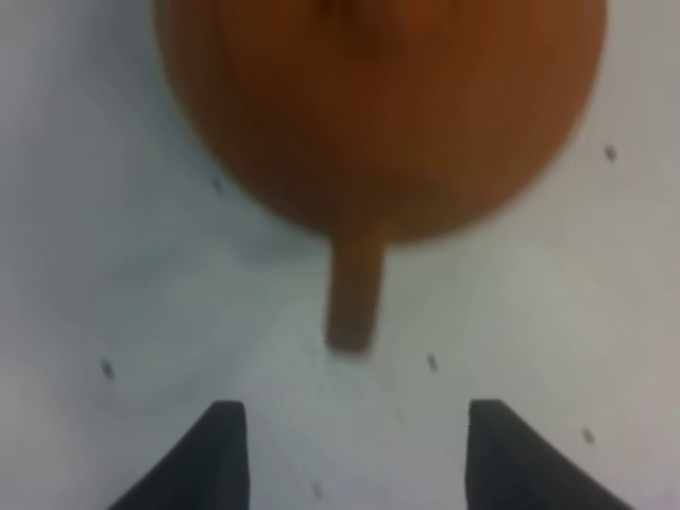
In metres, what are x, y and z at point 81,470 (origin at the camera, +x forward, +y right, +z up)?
(0.219, -0.086, -0.073)

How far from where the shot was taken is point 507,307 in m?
0.20

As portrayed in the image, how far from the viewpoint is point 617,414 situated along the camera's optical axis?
21.1 centimetres

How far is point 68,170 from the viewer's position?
0.18 metres

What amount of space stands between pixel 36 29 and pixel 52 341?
0.09m

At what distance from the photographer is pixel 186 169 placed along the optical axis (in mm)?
183

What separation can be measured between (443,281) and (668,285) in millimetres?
67

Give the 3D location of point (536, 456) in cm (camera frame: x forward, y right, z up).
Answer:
(9.4, 2.8, -2.9)

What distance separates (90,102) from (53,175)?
24mm

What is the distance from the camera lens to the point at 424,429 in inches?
8.40

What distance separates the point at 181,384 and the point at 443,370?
84 millimetres

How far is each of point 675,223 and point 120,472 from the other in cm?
19.2

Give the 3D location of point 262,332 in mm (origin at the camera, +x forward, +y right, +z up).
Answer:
(200, -23, -25)

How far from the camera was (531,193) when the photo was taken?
0.608ft

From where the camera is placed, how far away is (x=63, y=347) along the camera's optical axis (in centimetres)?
20.3

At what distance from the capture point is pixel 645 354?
0.20 metres

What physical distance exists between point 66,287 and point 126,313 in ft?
0.06

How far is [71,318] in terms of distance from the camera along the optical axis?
200mm

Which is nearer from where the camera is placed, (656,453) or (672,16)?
(672,16)
